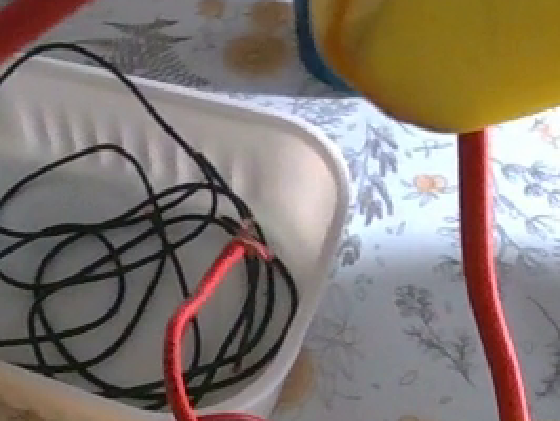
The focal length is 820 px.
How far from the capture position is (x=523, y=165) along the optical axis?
44.7 cm

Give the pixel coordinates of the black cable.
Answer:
(93, 272)

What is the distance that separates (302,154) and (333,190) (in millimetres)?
27

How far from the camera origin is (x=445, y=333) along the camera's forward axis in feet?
1.256

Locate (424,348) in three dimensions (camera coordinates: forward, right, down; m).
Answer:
(0.378, 0.064, 0.061)

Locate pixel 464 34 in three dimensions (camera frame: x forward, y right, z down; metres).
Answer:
(0.073, 0.016, -0.015)

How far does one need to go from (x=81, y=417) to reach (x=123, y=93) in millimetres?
162

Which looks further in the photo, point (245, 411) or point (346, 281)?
point (346, 281)

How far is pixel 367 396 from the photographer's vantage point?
1.190 feet

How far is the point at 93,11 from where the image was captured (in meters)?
0.535

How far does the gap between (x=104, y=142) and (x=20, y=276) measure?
8.5 centimetres

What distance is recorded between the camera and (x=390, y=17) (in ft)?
0.238

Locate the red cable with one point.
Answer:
(51, 5)

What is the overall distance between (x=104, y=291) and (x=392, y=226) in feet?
0.484

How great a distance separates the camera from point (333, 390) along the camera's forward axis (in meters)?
0.365

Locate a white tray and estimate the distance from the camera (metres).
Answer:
(314, 186), 0.379 metres

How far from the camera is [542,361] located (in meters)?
0.375

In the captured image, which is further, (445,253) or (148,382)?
(445,253)

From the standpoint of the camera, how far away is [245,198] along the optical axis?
414mm

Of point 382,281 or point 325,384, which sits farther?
point 382,281
